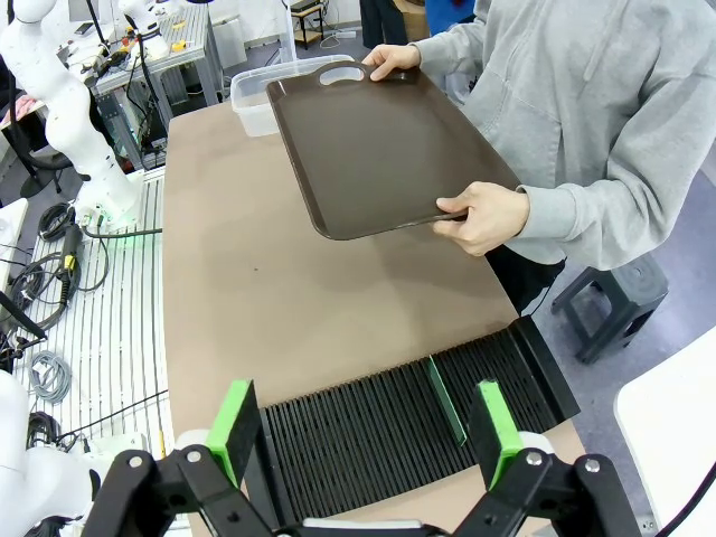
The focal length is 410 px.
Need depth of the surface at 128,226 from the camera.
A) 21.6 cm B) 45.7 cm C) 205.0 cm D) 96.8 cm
D
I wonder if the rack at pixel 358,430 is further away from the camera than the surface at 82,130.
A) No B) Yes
A
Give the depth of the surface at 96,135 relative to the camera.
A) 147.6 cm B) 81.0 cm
B
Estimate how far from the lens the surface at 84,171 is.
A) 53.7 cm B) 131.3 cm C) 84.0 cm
C
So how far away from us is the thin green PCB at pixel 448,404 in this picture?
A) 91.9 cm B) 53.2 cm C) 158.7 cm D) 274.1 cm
B
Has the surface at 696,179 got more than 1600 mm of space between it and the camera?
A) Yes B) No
A
